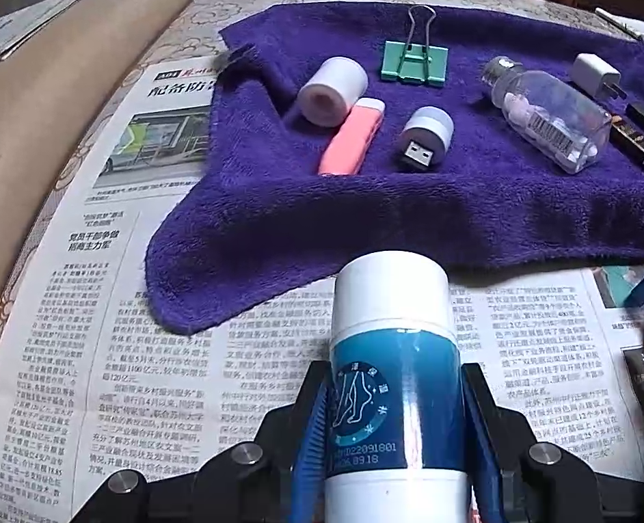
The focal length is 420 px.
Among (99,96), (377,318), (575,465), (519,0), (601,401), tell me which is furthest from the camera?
(519,0)

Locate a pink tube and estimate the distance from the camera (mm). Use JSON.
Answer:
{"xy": [351, 135], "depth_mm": 190}

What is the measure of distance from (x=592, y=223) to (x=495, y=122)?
9.9cm

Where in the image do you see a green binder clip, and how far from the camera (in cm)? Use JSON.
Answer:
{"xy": [416, 57], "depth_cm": 24.3}

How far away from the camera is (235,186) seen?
0.476 feet

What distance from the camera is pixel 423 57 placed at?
0.795ft

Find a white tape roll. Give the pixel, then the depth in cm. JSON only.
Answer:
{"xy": [333, 91], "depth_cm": 20.0}

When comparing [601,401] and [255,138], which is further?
[255,138]

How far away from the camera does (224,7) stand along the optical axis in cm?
38.3

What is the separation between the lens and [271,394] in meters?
0.137

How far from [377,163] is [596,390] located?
0.142 meters

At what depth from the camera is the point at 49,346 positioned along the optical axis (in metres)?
0.150

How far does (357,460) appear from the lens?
82mm

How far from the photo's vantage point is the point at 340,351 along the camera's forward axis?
10.5 cm

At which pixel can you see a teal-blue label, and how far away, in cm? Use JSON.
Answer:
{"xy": [394, 395], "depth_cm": 9.0}

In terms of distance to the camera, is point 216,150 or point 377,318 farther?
point 216,150

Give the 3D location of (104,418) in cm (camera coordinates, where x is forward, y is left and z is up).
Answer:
(13.3, 8.2, -5.6)

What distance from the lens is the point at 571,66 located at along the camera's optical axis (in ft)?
0.913

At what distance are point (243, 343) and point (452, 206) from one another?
90 mm

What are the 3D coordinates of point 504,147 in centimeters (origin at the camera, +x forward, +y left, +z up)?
(20.8, -9.8, 6.3)

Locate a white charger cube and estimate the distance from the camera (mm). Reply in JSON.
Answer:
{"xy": [597, 74], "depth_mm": 234}

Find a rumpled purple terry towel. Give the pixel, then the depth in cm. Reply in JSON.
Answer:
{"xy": [470, 210], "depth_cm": 14.2}

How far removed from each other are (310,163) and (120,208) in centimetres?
9.9
